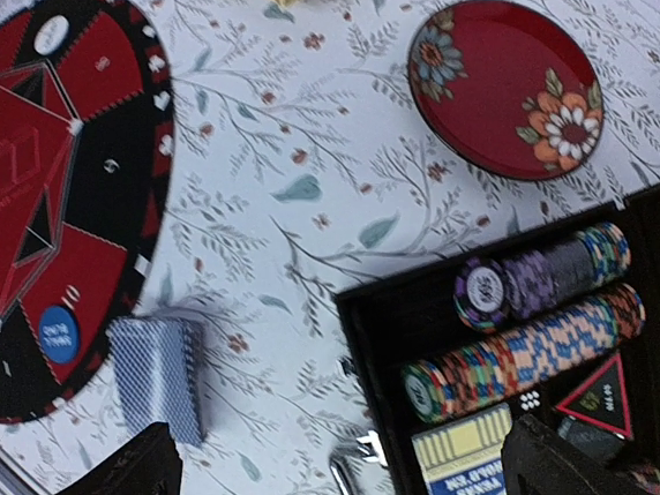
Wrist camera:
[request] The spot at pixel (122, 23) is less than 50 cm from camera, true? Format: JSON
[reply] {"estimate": true}
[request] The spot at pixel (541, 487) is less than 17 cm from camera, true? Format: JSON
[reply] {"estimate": true}
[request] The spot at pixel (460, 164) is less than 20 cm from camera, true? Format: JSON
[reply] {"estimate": false}
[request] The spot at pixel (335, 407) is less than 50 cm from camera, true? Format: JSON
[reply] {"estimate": true}
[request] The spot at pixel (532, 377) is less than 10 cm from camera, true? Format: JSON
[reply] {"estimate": false}
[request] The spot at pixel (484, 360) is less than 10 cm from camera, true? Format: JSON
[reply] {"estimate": false}
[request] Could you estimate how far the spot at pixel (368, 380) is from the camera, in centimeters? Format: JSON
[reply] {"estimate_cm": 22.1}
